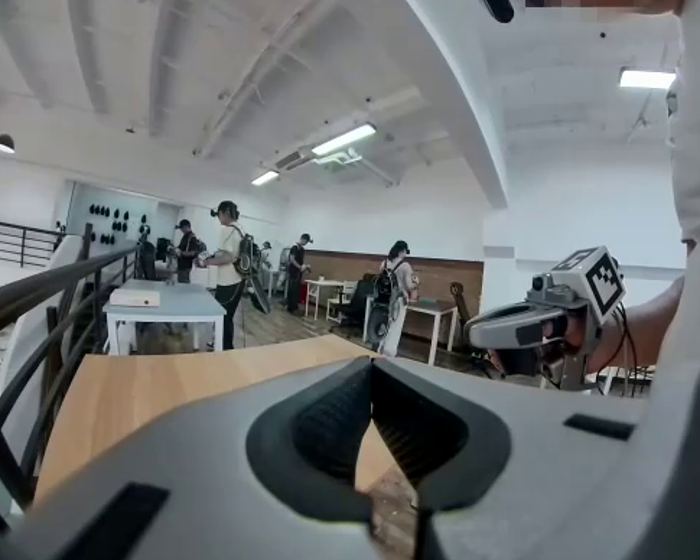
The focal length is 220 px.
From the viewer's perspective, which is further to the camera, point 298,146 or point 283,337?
point 298,146

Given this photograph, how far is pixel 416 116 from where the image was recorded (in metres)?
2.313

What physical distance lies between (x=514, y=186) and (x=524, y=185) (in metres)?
0.143

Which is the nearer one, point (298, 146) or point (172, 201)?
point (298, 146)

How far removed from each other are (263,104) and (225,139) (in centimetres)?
169.1

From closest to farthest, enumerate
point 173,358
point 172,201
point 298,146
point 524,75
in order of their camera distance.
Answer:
1. point 173,358
2. point 524,75
3. point 298,146
4. point 172,201

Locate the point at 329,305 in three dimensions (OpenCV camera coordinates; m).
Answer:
(-0.408, 0.512, 4.408)

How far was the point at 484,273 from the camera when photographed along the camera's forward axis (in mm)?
2667

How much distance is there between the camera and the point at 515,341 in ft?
0.650

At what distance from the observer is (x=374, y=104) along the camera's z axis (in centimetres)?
232.5

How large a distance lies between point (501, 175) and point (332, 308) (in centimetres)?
369.4

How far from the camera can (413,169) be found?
11.358 feet

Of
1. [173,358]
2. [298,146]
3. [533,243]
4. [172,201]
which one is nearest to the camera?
[173,358]

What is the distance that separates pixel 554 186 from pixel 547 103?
1082mm

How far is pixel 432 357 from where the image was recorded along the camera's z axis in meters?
2.647

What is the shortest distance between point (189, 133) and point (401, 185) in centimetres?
468.0

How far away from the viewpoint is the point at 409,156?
10.662 feet

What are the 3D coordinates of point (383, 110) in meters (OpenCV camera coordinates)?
(0.405, -2.181, 2.289)

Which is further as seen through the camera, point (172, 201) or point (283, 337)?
point (172, 201)

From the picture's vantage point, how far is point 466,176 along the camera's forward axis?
287.7cm

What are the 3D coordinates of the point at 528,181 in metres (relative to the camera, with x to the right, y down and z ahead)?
(2.421, -1.283, 2.209)

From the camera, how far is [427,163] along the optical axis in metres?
3.289

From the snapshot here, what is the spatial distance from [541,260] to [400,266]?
1.876 meters
